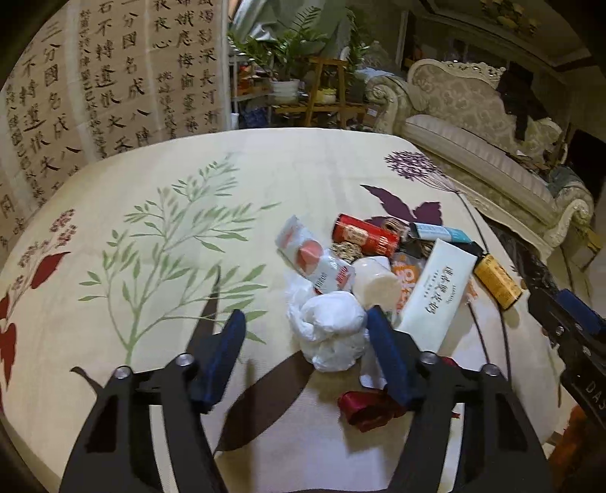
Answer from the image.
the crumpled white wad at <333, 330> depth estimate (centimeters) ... 10.3
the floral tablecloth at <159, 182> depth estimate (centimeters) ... 24.9
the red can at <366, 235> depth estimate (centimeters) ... 17.0
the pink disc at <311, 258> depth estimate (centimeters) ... 15.8
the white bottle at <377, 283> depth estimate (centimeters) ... 12.0
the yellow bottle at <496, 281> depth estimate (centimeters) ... 14.9
